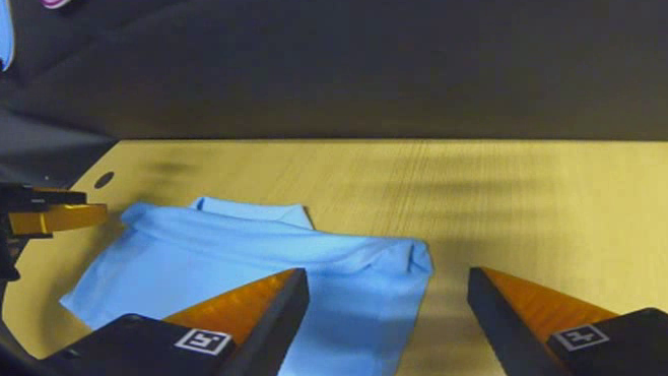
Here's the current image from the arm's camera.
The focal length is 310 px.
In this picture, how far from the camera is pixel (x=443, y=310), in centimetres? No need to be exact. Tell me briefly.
It's 21 cm away.
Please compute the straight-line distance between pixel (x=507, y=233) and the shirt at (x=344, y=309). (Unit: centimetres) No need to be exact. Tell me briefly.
My estimate is 16 cm.
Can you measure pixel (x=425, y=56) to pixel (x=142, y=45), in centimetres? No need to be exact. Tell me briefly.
My estimate is 28 cm.
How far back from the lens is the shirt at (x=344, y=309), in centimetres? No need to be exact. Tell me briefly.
I'd estimate 23 cm.
